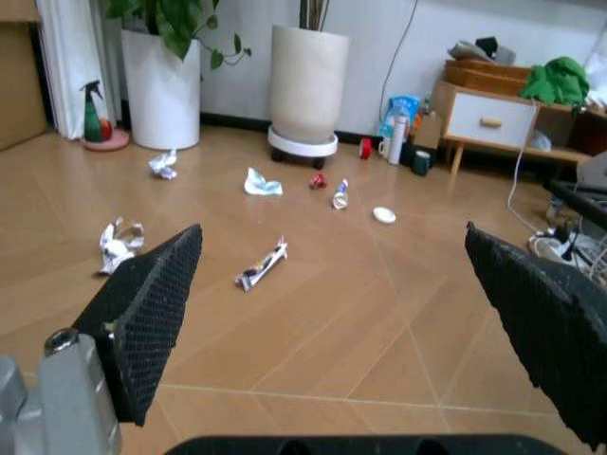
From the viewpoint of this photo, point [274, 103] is 5.2 feet away.
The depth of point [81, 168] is 4.3 feet.
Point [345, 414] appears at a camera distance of 2.0 feet.
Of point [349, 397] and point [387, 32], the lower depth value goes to point [349, 397].
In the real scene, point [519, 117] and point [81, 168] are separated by 7.4 feet, point to point.
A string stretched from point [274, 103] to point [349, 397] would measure 4.0 feet.
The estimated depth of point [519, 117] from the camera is 5.7 feet.
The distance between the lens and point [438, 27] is 6.2 feet.
